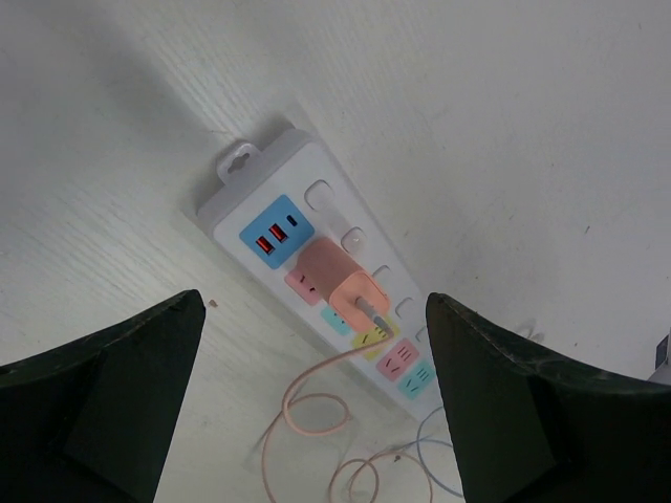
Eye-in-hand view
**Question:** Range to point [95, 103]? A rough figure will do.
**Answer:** 0.19 m.

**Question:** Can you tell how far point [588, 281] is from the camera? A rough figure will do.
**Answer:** 0.51 m.

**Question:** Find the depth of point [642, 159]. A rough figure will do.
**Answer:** 0.44 m.

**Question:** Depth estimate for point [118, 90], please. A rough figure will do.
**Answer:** 0.19 m.

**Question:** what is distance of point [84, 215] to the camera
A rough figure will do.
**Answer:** 0.21 m.

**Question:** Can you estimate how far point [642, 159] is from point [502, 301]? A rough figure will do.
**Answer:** 0.22 m.

